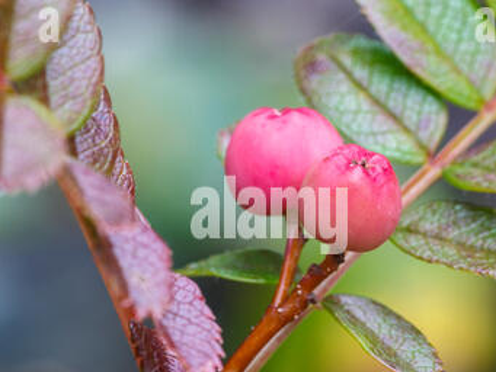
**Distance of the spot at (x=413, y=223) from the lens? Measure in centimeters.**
Depth: 10.8cm.

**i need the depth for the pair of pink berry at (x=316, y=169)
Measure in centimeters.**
Somewhere near 9.0cm.

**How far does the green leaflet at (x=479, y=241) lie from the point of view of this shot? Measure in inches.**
Maybe 4.1in.

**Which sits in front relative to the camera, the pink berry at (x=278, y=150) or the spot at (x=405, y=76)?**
That's the pink berry at (x=278, y=150).

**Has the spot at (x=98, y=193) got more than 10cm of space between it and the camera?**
No.

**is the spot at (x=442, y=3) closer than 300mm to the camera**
Yes.

